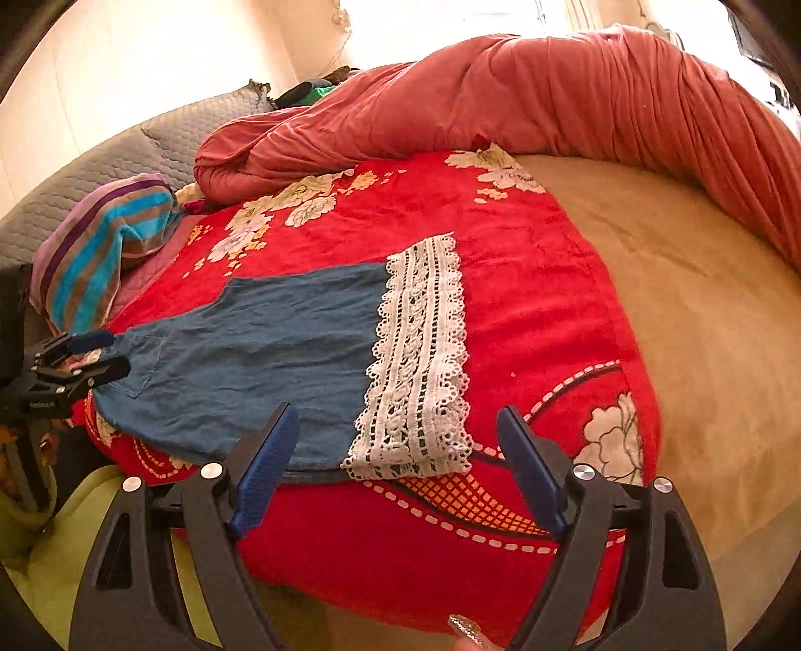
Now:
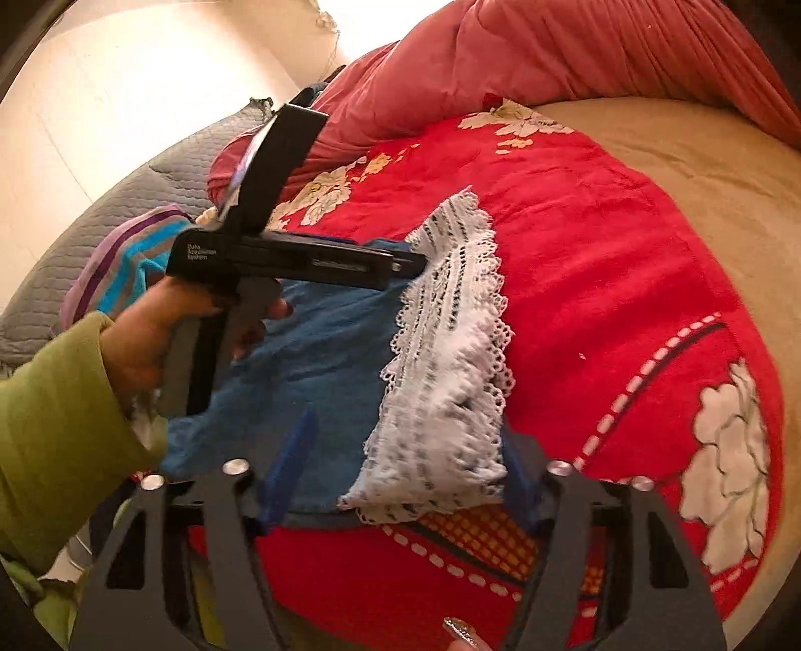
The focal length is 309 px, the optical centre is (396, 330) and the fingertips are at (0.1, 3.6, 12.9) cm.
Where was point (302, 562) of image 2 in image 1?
[296, 511]
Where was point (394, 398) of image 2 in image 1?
[386, 393]
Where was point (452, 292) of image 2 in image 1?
[430, 323]
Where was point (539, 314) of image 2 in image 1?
[487, 344]
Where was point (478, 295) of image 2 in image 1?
[451, 330]
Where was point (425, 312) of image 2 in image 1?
[403, 331]
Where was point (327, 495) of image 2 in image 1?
[323, 456]
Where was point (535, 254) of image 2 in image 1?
[491, 300]
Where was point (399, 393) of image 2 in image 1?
[390, 390]
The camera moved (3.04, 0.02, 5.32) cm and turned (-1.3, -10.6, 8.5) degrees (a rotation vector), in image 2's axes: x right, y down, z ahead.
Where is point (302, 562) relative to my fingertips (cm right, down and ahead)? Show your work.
Same point in image 1: (296, 511)
Lens distortion: too large to triangulate
Depth by eye ~ 11.4 cm
Right of the camera ~ -4.6 cm
Down from the camera ~ 11.3 cm
From the fingertips = (right, down, depth) - fingertips = (-4.6, 11.3, 11.4) - (0.1, 3.6, 12.9) = (-4.7, 7.7, -1.5) cm
Between the fingers? no
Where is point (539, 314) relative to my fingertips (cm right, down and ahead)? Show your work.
Same point in image 1: (487, 344)
Lens distortion: too large to triangulate
Depth by eye ~ 12.9 cm
Right of the camera ~ 6.5 cm
Down from the camera ~ -0.7 cm
From the fingertips = (right, down, depth) - fingertips = (6.5, -0.7, 12.9) - (0.1, 3.6, 12.9) = (6.4, -4.3, 0.0) cm
Between the fingers? no
